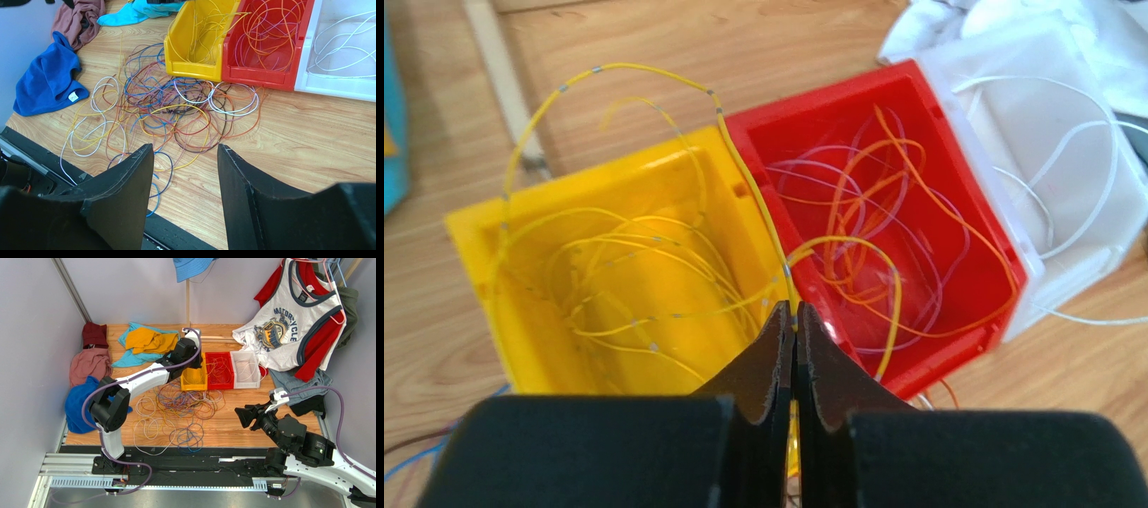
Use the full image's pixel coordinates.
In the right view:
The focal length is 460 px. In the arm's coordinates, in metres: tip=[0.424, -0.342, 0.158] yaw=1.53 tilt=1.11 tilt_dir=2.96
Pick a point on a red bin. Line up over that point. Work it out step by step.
Red bin: at (966, 212)
Spot straight below the gripper: (735, 337)
Offset right in the picture ≈ 0.116 m
Offset up in the picture ≈ 0.069 m
Picture right, in the arm's axes = (cos(yaw), sin(yaw)) = (cos(1.53), sin(1.53)) = (0.041, 0.999)
Picture up, in the arm's axes = (-sin(yaw), cos(yaw)) = (-0.999, 0.041)
Move = offset right × picture right + offset up × picture up = 0.116 × (0.041, 0.999) + 0.069 × (-0.999, 0.041) = (-0.064, 0.119) m
New position = tip + move = (0.424, -0.342) + (-0.064, 0.119) = (0.360, -0.223) m
Length of the move = √((-0.064)² + 0.119²) = 0.135 m
Lined up before moving (within 0.02 m)? 0.135 ≥ 0.02, so no
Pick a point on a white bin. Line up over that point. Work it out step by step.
White bin: at (1083, 191)
Spot straight below the gripper: (735, 337)
Offset right in the picture ≈ 0.238 m
Offset up in the picture ≈ 0.106 m
Picture right, in the arm's axes = (cos(yaw), sin(yaw)) = (cos(1.53), sin(1.53)) = (0.041, 0.999)
Picture up, in the arm's axes = (-sin(yaw), cos(yaw)) = (-0.999, 0.041)
Move = offset right × picture right + offset up × picture up = 0.238 × (0.041, 0.999) + 0.106 × (-0.999, 0.041) = (-0.096, 0.242) m
New position = tip + move = (0.424, -0.342) + (-0.096, 0.242) = (0.328, -0.100) m
Length of the move = √((-0.096)² + 0.242²) = 0.260 m
Lined up before moving (within 0.02 m)? 0.260 ≥ 0.02, so no
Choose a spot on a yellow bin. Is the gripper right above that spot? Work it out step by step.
Yellow bin: at (477, 275)
Spot straight below the gripper: (735, 337)
Offset right in the picture ≈ -0.115 m
Offset up in the picture ≈ 0.017 m
Picture right, in the arm's axes = (cos(yaw), sin(yaw)) = (cos(1.53), sin(1.53)) = (0.041, 0.999)
Picture up, in the arm's axes = (-sin(yaw), cos(yaw)) = (-0.999, 0.041)
Move = offset right × picture right + offset up × picture up = -0.115 × (0.041, 0.999) + 0.017 × (-0.999, 0.041) = (-0.022, -0.114) m
New position = tip + move = (0.424, -0.342) + (-0.022, -0.114) = (0.402, -0.456) m
Length of the move = √((-0.022)² + (-0.114)²) = 0.116 m
Lined up (within 0.02 m)? 0.116 ≥ 0.02, so no
